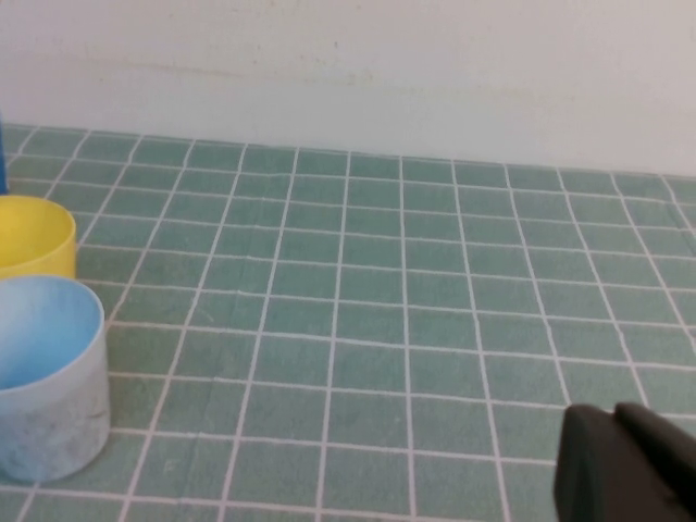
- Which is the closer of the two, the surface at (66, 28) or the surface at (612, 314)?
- The surface at (612, 314).
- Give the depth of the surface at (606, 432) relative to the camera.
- ~100 mm.
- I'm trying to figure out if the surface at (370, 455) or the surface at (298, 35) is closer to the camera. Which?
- The surface at (370, 455).
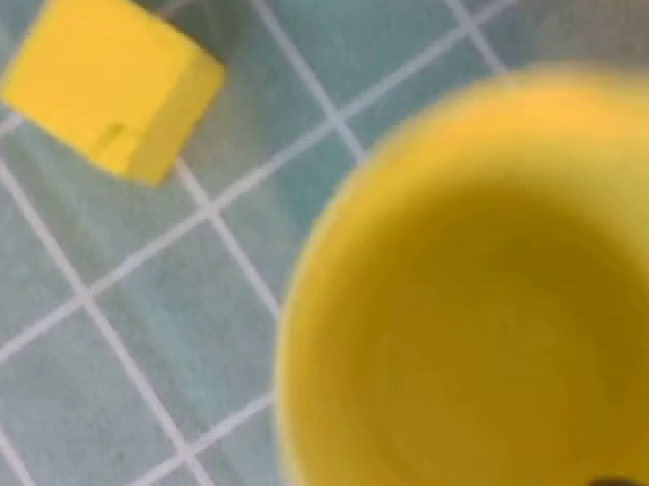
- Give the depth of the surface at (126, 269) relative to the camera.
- ~305 mm.
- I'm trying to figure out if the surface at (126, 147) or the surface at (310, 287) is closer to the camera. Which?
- The surface at (310, 287).
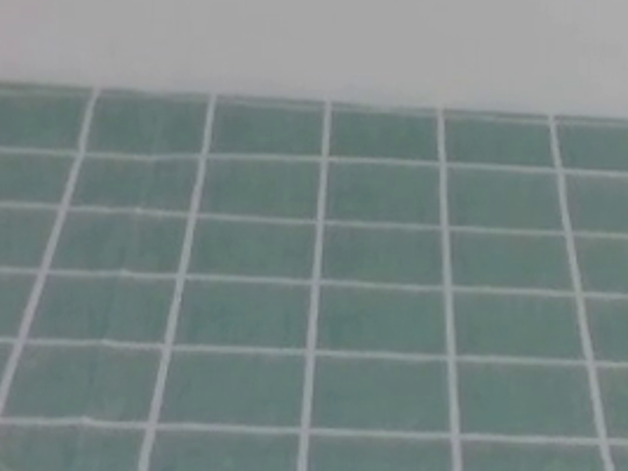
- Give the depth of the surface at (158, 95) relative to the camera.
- ~624 mm.
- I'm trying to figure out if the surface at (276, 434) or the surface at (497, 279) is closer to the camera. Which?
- The surface at (276, 434).
